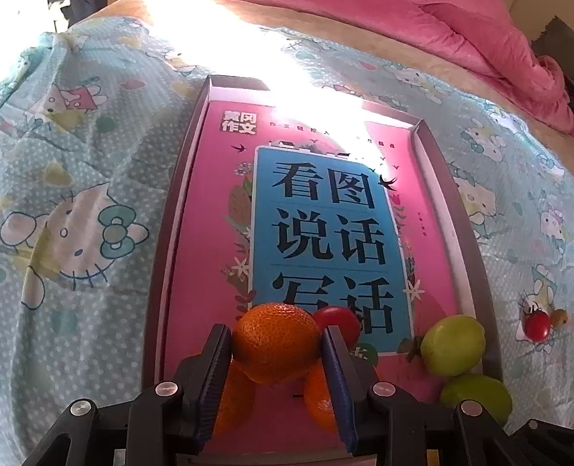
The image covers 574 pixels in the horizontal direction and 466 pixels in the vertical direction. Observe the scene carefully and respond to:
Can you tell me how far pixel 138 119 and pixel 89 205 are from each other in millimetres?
95

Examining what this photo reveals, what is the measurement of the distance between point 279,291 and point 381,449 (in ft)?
0.395

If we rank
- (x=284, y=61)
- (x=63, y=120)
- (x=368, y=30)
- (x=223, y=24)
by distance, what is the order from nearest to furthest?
(x=63, y=120) → (x=284, y=61) → (x=223, y=24) → (x=368, y=30)

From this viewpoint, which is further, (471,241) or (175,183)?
(471,241)

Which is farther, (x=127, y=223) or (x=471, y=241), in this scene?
(x=471, y=241)

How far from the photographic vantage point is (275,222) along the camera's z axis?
7.77 inches

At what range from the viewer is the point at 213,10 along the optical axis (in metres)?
0.426

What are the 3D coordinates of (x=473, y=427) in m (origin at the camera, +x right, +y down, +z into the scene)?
(0.049, 0.048, 0.052)

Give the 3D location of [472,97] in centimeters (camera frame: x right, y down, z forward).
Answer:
(35.3, -26.7, 44.2)

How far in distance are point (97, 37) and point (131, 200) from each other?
0.986 feet

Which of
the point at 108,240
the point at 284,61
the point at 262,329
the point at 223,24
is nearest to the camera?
the point at 262,329

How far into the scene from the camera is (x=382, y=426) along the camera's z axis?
62 millimetres

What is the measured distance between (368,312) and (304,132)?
16.3cm

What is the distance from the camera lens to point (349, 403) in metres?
0.070

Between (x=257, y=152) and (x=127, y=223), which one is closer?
(x=127, y=223)

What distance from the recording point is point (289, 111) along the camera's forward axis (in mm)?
262

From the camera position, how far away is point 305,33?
407 millimetres

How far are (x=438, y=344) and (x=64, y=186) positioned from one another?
0.287 metres

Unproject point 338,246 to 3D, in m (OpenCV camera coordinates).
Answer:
(0.035, 0.009, 0.198)

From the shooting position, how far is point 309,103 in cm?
26.3

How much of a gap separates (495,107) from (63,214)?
2.206ft

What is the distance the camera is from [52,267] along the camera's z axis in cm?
14.4

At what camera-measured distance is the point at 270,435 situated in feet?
0.427
